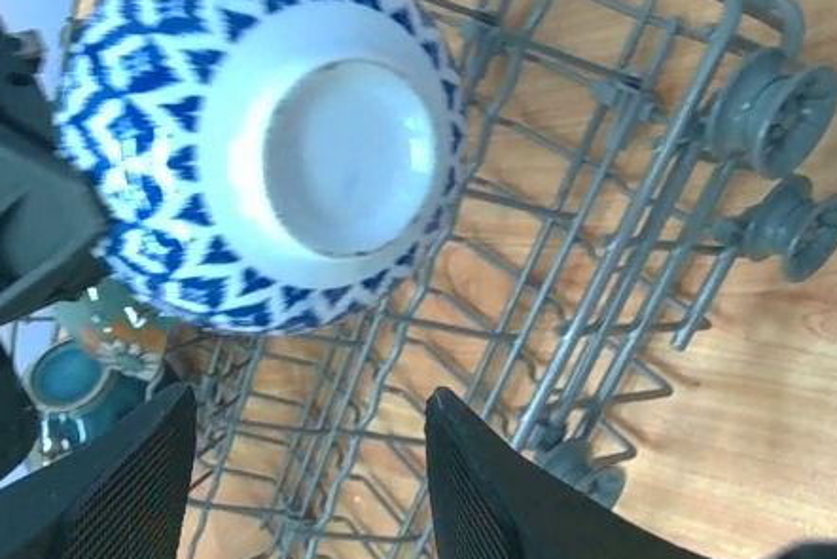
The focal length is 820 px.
To be in line with the white bowl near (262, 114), the fingertips should slide 1 cm left.
Along the gripper's pointing direction, the white bowl lies ahead of the fingertips by 6 cm.
